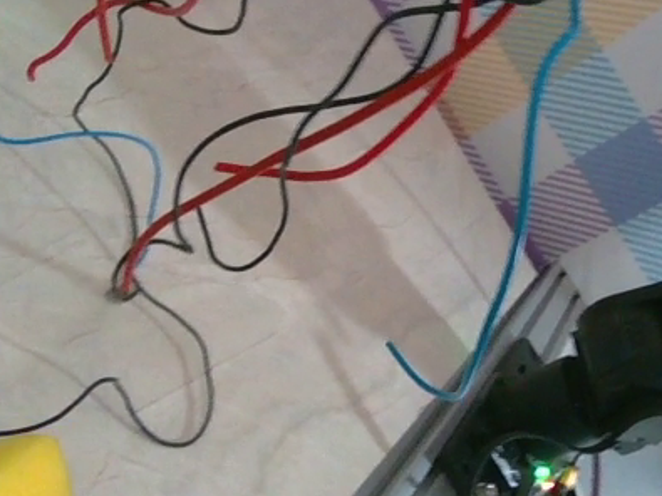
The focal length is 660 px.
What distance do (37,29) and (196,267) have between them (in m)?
0.144

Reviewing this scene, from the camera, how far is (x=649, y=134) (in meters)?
0.673

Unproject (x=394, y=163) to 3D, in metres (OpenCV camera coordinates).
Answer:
(0.055, -0.072, 0.559)

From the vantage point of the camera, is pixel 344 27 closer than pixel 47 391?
No

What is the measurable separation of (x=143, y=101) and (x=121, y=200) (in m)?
0.072

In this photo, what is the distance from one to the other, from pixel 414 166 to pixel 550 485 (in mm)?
283

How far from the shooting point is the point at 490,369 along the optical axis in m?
0.510

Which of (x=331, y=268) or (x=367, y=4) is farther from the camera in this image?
(x=367, y=4)

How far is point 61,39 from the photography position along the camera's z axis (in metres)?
0.342

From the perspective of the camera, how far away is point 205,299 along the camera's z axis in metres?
0.331

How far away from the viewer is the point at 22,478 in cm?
8.7

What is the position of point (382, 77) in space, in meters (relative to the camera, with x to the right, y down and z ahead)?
(0.051, -0.165, 0.631)

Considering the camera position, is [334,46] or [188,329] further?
[334,46]

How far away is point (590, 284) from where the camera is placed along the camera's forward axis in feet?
2.437

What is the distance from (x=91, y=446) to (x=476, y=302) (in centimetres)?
36.3

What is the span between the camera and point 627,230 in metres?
0.708

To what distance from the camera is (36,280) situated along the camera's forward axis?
27.1 cm
